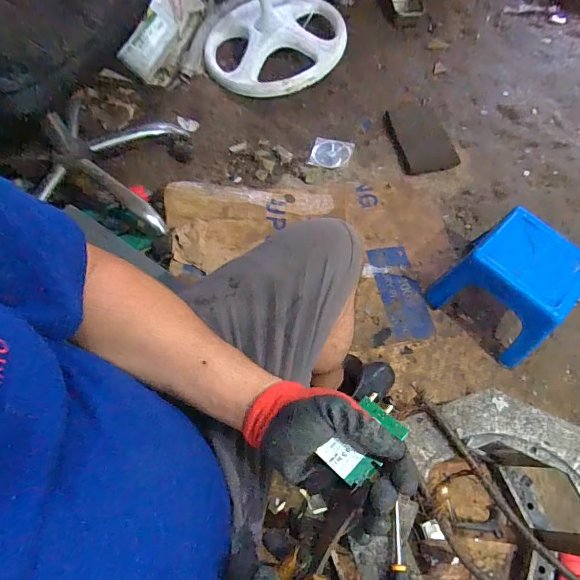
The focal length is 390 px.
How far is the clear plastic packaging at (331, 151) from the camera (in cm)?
123.0
